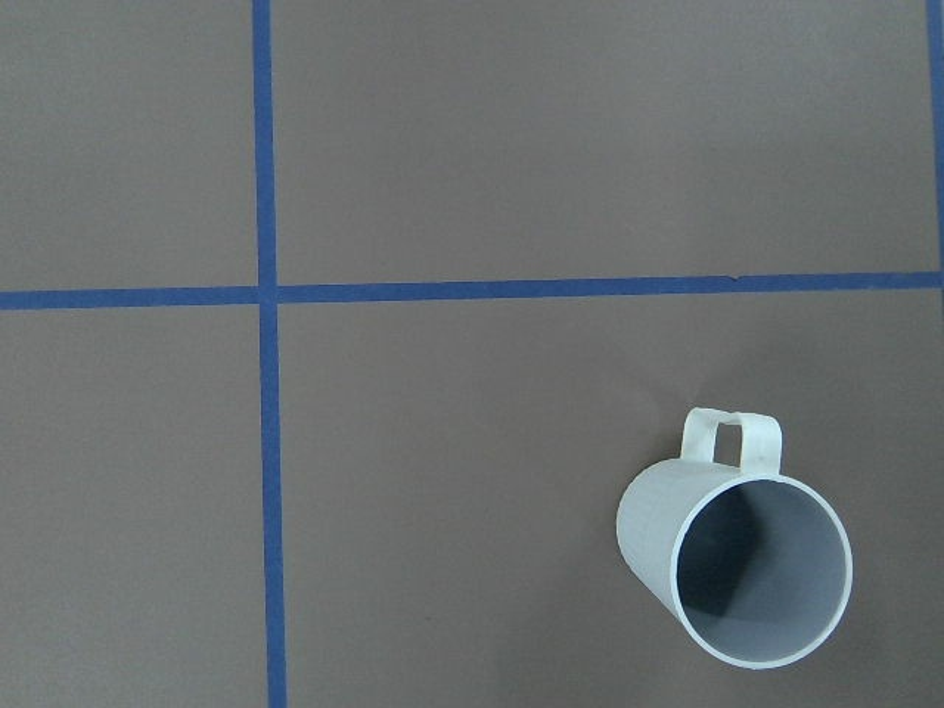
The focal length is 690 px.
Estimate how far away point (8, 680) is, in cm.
36.5
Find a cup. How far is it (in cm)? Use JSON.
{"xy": [745, 553], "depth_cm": 37.5}
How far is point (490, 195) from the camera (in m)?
0.39
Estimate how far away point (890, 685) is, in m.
0.40
